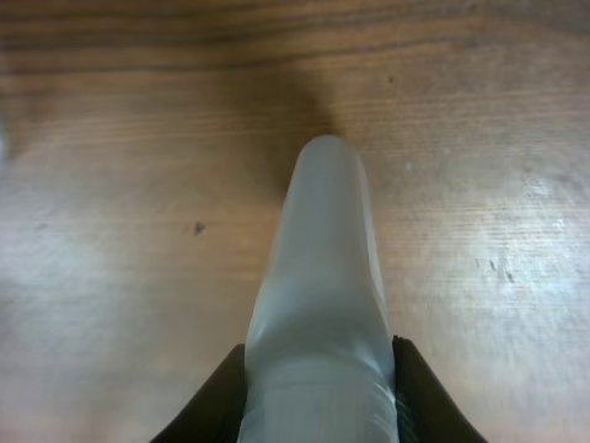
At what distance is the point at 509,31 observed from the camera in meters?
0.141

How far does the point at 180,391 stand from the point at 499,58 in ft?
0.856

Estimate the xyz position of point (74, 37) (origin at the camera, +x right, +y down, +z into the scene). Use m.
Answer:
(-0.090, -0.075, 0.162)

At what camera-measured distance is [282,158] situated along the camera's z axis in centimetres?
17.6

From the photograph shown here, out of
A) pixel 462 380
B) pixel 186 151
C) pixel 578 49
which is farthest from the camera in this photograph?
pixel 462 380

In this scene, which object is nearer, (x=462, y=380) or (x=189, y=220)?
(x=189, y=220)

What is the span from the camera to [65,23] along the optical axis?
6.32 inches

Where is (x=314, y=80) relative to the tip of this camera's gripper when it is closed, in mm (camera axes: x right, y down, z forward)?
(6, -91, 63)

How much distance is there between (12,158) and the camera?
0.195 m

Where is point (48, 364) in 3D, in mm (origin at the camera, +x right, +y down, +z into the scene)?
(-167, 97, 271)

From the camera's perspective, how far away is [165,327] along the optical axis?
0.238 meters

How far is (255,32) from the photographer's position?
153 mm

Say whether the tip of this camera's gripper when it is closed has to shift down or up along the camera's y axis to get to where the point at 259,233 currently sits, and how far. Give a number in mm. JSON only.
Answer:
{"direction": "up", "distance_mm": 29}

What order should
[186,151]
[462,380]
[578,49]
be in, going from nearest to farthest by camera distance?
[578,49]
[186,151]
[462,380]

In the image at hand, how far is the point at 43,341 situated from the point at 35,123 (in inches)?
5.92

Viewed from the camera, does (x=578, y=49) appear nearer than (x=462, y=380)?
Yes

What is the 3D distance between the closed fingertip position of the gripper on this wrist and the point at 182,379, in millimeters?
193

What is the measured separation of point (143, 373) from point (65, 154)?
0.150 m

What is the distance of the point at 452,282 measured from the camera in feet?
0.643

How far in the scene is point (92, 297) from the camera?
234 millimetres

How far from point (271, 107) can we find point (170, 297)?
0.124 metres

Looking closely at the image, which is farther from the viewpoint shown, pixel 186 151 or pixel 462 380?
pixel 462 380

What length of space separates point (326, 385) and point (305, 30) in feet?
0.429

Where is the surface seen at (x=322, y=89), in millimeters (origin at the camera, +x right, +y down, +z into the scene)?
(11, -53, 159)

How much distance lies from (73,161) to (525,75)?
199 millimetres

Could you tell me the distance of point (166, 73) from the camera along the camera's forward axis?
165 millimetres

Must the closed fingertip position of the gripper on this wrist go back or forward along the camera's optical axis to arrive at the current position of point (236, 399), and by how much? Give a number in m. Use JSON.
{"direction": "back", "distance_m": 0.020}
